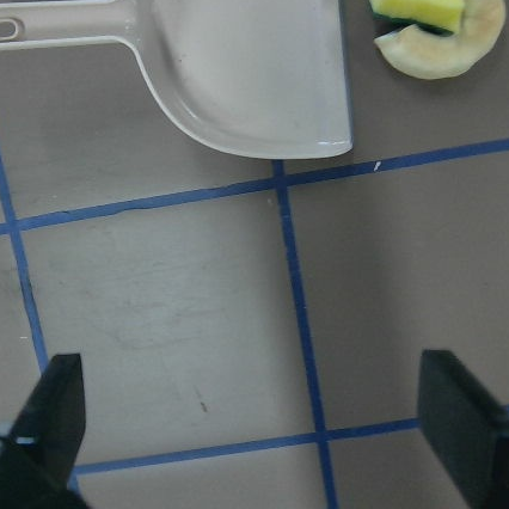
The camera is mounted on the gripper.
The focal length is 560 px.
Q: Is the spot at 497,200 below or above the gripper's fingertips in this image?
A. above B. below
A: A. above
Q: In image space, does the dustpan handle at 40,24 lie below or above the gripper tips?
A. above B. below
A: A. above
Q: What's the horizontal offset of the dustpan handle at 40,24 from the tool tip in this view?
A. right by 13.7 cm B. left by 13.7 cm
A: B. left by 13.7 cm
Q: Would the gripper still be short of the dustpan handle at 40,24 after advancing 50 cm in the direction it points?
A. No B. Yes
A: A. No
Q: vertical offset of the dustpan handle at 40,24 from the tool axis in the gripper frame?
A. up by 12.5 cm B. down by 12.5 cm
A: A. up by 12.5 cm
